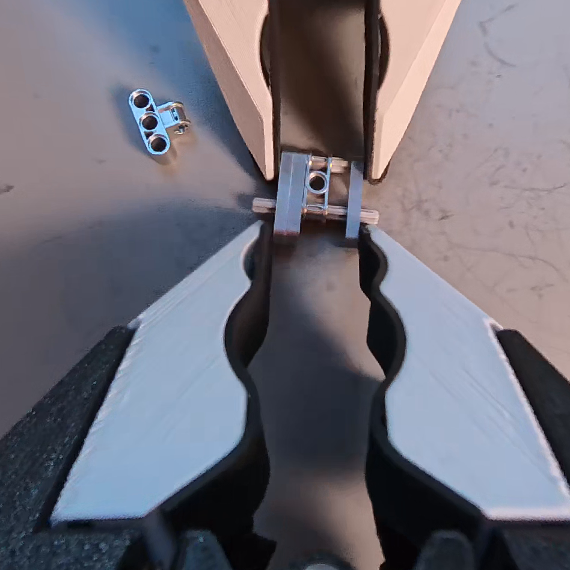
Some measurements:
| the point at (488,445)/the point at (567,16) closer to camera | The point at (488,445). |
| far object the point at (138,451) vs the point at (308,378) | The point at (308,378). |
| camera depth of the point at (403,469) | 0.068 m. |
